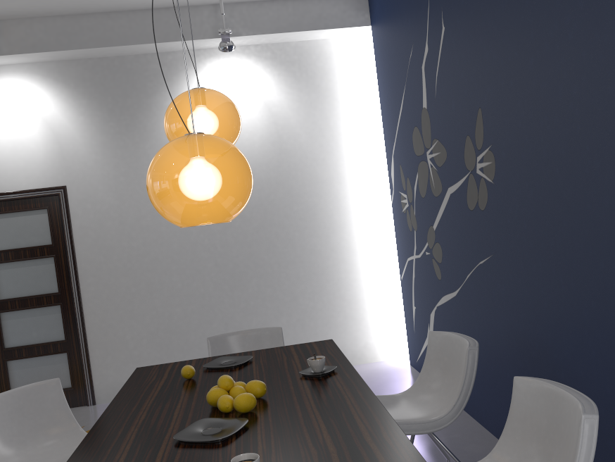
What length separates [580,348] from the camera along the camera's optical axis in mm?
2698

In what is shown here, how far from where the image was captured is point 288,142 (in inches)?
238

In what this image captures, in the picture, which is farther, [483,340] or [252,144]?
[252,144]

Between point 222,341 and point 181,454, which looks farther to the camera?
point 222,341

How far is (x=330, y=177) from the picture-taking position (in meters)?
6.09

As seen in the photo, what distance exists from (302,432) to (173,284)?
4.03 meters

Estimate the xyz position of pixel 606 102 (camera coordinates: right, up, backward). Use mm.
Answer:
(1118, 480, -2302)

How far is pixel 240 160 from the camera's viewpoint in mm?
2069

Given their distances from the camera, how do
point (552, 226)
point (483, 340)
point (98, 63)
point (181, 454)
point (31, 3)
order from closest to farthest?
point (181, 454)
point (552, 226)
point (483, 340)
point (31, 3)
point (98, 63)

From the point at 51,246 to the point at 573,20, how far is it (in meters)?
4.92

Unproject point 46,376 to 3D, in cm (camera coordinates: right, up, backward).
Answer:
(-243, -135, -588)

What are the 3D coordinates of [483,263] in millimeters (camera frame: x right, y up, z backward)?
(1059, -197, -3729)

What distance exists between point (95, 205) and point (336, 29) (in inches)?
109

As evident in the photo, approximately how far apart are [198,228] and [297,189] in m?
1.01

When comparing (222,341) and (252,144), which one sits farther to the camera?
(252,144)

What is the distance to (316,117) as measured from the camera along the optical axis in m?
6.07

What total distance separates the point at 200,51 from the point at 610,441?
4831 millimetres

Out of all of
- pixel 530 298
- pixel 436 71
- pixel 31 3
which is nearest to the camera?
pixel 530 298

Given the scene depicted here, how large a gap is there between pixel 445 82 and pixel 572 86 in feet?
5.03

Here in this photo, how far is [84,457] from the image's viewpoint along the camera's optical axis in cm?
216

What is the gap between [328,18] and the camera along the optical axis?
18.9ft

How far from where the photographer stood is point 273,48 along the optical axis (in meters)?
6.02

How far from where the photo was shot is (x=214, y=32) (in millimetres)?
5669
